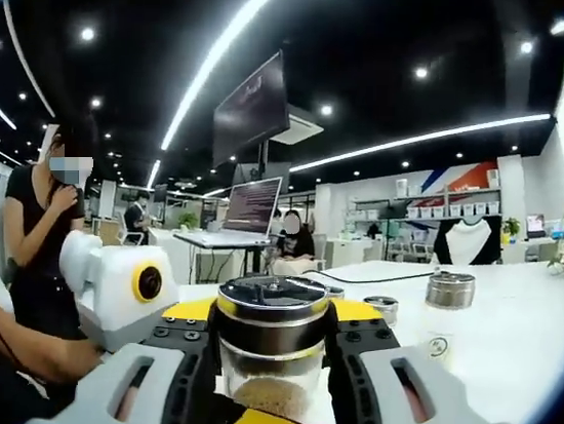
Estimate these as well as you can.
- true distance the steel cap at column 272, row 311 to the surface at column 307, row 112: 3.38 meters.
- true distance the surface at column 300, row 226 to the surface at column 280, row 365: 2.44 meters.
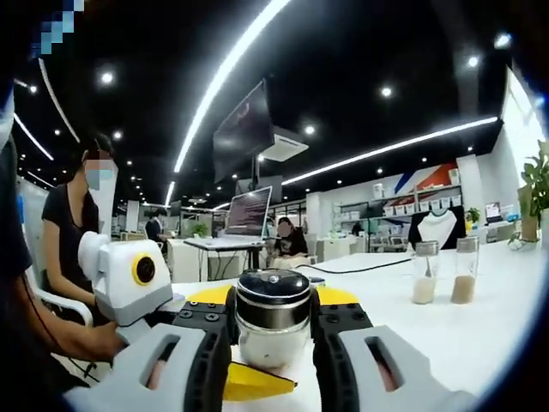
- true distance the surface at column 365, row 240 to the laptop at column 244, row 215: 3.94 meters.
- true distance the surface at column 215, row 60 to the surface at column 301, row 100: 1.45 meters.
